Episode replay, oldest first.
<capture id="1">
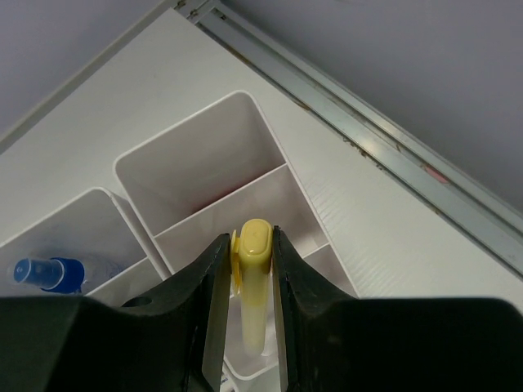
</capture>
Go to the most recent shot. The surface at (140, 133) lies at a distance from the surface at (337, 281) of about 27.1 cm.
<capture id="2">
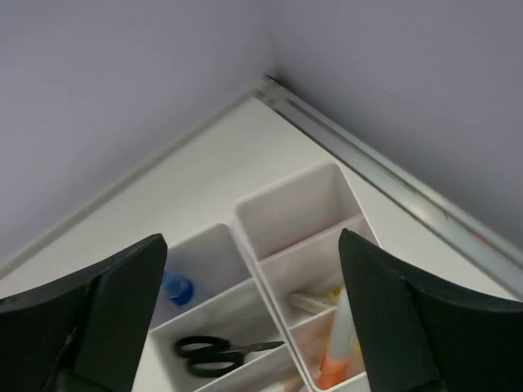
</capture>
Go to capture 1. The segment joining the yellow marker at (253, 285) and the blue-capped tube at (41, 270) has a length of 13.8 cm.
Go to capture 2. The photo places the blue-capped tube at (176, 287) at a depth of 26.1 cm.
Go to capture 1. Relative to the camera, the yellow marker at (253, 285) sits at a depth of 14.0 cm.
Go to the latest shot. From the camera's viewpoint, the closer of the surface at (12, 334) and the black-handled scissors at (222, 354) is the surface at (12, 334).
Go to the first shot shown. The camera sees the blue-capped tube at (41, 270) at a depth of 19.1 cm.
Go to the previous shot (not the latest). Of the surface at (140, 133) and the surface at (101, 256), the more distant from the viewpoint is the surface at (140, 133).
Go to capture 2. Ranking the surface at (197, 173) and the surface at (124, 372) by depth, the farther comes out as the surface at (197, 173).
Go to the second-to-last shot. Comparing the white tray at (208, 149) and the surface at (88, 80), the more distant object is the surface at (88, 80).
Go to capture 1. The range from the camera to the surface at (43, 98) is 41.7 cm.
